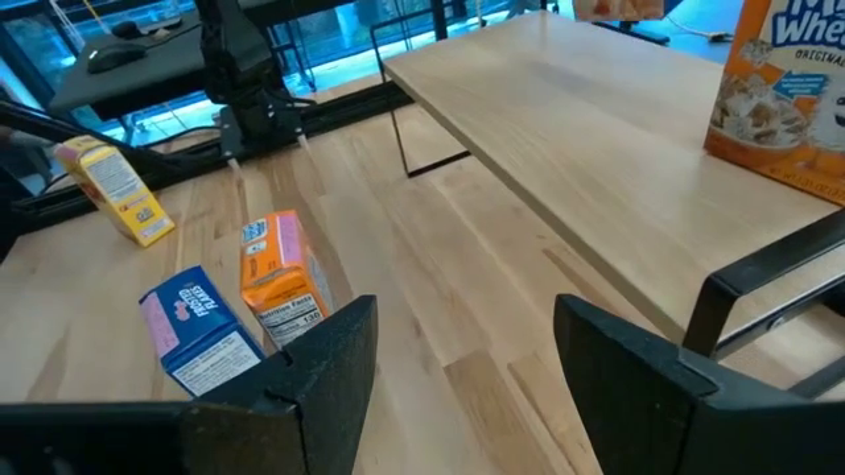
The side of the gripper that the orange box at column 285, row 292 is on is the left.
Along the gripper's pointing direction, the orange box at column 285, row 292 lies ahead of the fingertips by 0.138 metres.
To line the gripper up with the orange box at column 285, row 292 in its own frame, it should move 0.100 metres to the left and 0.068 metres down.
